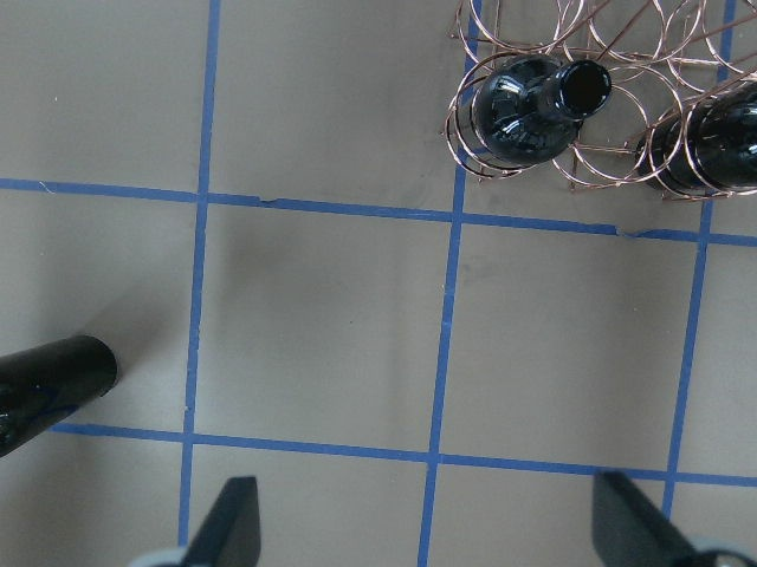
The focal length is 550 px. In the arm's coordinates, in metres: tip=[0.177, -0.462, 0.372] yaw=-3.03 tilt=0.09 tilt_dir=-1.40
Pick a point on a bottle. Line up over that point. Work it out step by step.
Bottle: at (524, 115)
Going straight down, the gripper lands at: (397, 333)
Error right in the image ~ 0.080 m
Error up in the image ~ 0.155 m
Image right, in the arm's axes = (cos(yaw), sin(yaw)) = (cos(-3.03), sin(-3.03)) = (-0.994, -0.111)
Image up, in the arm's axes = (-sin(yaw), cos(yaw)) = (0.111, -0.994)
Move = error right * image right + error up * image up = 0.080 * (-0.994, -0.111) + 0.155 * (0.111, -0.994) = (-0.062, -0.163) m
Goal = tip + move = (0.177, -0.462) + (-0.062, -0.163) = (0.115, -0.625) m
Length of the move = sqrt((-0.062)**2 + (-0.163)**2) = 0.174 m
Lined up to begin with (within 0.02 m)? 0.174 >= 0.02, so no
